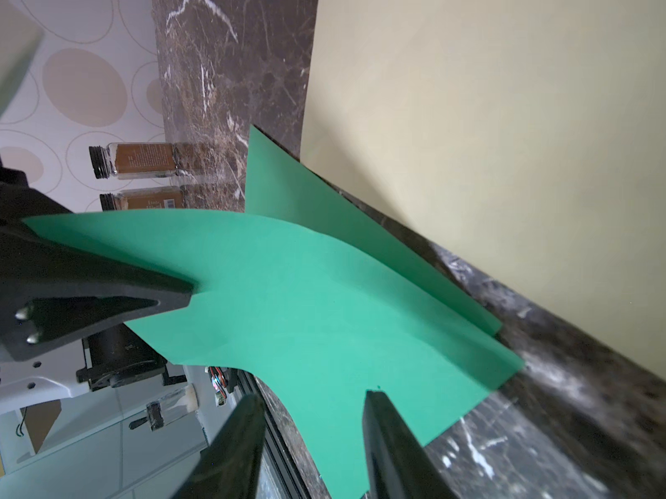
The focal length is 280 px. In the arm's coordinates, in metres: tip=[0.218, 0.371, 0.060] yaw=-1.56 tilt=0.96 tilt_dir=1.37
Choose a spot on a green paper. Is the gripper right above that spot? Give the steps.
Green paper: pixel (302, 312)
Spot straight below the gripper: (404, 353)
Error right in the image ~ -0.060 m
Error up in the image ~ -0.004 m
Image right, in the arm's axes = (cos(yaw), sin(yaw)) = (cos(-1.56), sin(-1.56)) = (0.011, -1.000)
Image up, in the arm's axes = (-sin(yaw), cos(yaw)) = (1.000, 0.011)
Move = error right * image right + error up * image up = -0.060 * (0.011, -1.000) + (-0.004) * (1.000, 0.011) = (-0.005, 0.060) m
Target = tip + move = (0.218, 0.371) + (-0.005, 0.060) = (0.213, 0.431) m
Distance to move = sqrt((-0.005)**2 + 0.060**2) = 0.060 m
Lined up (within 0.02 m)? 0.060 >= 0.02, so no
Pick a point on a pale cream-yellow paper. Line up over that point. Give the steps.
Pale cream-yellow paper: pixel (515, 123)
Spot straight below the gripper: (404, 353)
Error right in the image ~ 0.027 m
Error up in the image ~ 0.085 m
Image right, in the arm's axes = (cos(yaw), sin(yaw)) = (cos(-1.56), sin(-1.56)) = (0.011, -1.000)
Image up, in the arm's axes = (-sin(yaw), cos(yaw)) = (1.000, 0.011)
Move = error right * image right + error up * image up = 0.027 * (0.011, -1.000) + 0.085 * (1.000, 0.011) = (0.085, -0.026) m
Target = tip + move = (0.218, 0.371) + (0.085, -0.026) = (0.303, 0.345) m
Distance to move = sqrt(0.085**2 + (-0.026)**2) = 0.089 m
Lined up before the move (within 0.02 m)? 0.089 >= 0.02, so no
